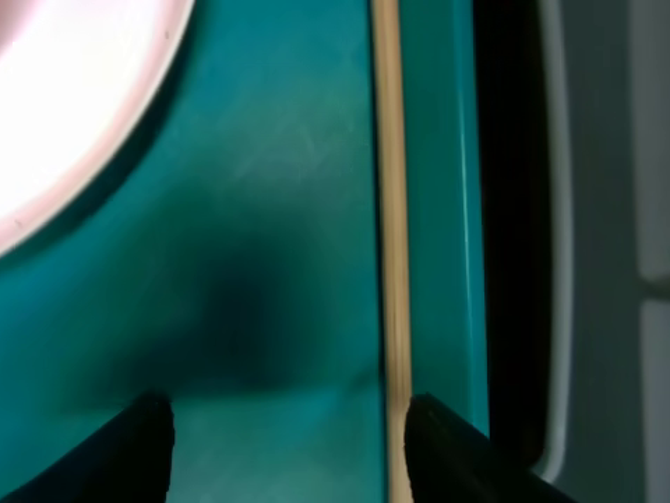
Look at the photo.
**How distant is the point at (x=112, y=168) from the point at (x=437, y=394) (centimeters)? A rough figure will do. Digits only.**
10

**How far back from the lens is the point at (x=221, y=467) (centimeters)? A rough figure will do. Digits only.**
12

**Which object lies further away from the lens, the point at (x=331, y=475) or the point at (x=76, y=97)?**
point at (x=331, y=475)

**Roughly how far is the point at (x=331, y=475) from the point at (x=610, y=291) in the actual scene (centimeters)? A rough figure will do. Digits only.**
9

**Give me the range from the camera to the point at (x=610, y=291). Answer in centimeters. A rough figure will do. Digits only.**
13

